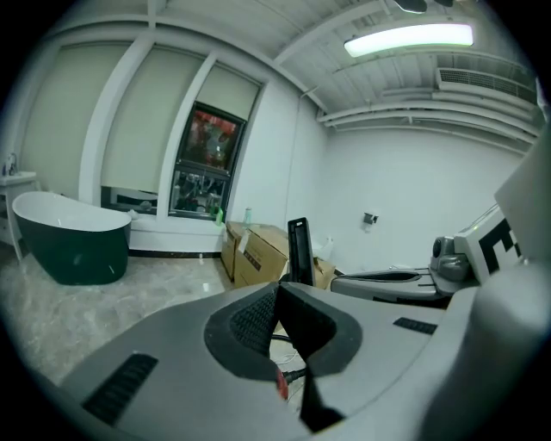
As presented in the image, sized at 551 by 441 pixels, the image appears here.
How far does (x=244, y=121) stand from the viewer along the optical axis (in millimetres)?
1506

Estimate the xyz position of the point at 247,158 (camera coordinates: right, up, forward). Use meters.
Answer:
(-0.374, 0.735, 1.494)

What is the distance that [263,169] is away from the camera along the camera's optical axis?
1660 mm

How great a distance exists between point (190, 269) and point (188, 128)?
5.409 ft

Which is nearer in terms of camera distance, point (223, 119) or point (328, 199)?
point (223, 119)

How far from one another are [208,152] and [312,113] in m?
1.836

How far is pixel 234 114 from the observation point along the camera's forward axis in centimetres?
138.8

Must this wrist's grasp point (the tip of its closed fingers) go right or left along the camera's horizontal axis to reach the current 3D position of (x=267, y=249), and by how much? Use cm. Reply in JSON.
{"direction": "left", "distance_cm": 7.6}

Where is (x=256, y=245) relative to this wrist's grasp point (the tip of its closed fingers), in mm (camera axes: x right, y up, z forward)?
(-157, -134, 794)

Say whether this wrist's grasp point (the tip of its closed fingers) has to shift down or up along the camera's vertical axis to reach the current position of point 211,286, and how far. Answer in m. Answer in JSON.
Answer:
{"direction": "down", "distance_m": 0.608}

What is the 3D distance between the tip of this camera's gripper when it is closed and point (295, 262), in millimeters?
146

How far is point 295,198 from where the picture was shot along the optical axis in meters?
2.125

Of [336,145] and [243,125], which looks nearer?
[243,125]

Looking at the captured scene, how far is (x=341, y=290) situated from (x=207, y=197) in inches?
73.52

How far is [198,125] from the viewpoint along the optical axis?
4.109 feet

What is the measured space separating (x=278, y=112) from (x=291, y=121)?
25.2 centimetres

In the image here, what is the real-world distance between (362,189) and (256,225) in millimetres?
1685

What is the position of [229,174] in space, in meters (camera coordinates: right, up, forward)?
(-0.669, 0.611, 1.682)

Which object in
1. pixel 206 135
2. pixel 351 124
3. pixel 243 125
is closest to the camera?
pixel 206 135

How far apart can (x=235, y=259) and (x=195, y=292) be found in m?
0.484

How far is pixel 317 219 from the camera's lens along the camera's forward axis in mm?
2344

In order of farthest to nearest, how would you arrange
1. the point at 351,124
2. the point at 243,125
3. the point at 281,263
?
the point at 351,124 → the point at 243,125 → the point at 281,263

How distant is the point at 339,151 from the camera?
209.5 centimetres

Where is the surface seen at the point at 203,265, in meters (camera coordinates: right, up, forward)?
(-0.877, -0.556, 1.366)

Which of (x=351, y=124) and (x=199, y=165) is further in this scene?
(x=351, y=124)

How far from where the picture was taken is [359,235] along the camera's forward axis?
5.853 ft

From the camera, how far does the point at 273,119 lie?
5.011 ft
